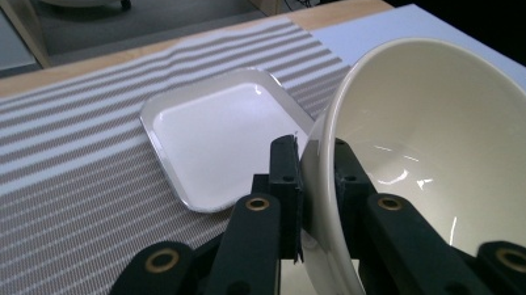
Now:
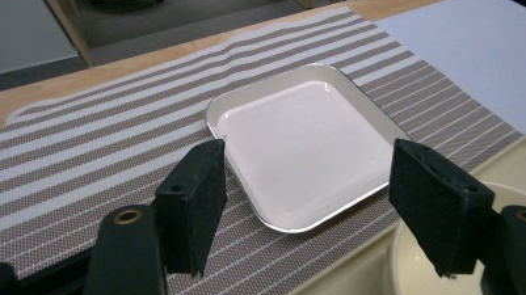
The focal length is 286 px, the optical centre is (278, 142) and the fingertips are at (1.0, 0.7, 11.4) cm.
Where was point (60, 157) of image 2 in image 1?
out of view
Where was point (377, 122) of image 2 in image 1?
[300, 120]
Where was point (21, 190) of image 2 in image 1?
out of view
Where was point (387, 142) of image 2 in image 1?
[305, 136]
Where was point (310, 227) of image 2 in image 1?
[223, 206]
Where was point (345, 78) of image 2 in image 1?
[274, 81]
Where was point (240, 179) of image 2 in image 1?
[167, 170]
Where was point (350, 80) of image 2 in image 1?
[278, 83]
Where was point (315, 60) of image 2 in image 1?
[251, 65]
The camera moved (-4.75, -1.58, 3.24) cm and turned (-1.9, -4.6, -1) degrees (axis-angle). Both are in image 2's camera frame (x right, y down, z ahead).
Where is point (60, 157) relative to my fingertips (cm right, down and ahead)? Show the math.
Same point in image 1: out of view, so can't triangulate
Estimated depth ~ 24.2 cm
Right of the camera ~ -18.7 cm
Down from the camera ~ 1.3 cm
From the fingertips = (right, down, depth) - fingertips = (-18.7, 1.3, 24.2) - (1.0, 0.7, 11.4) = (-19.7, 0.6, 12.8) cm
Would closing now pinch that exact spot? no
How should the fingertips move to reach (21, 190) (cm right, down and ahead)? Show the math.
Same point in image 1: out of view, so can't triangulate
Estimated depth ~ 22.3 cm
Right of the camera ~ -20.3 cm
Down from the camera ~ 3.8 cm
From the fingertips = (right, down, depth) - fingertips = (-20.3, 3.8, 22.3) - (1.0, 0.7, 11.4) = (-21.3, 3.1, 10.9) cm
Would closing now pinch that exact spot? no
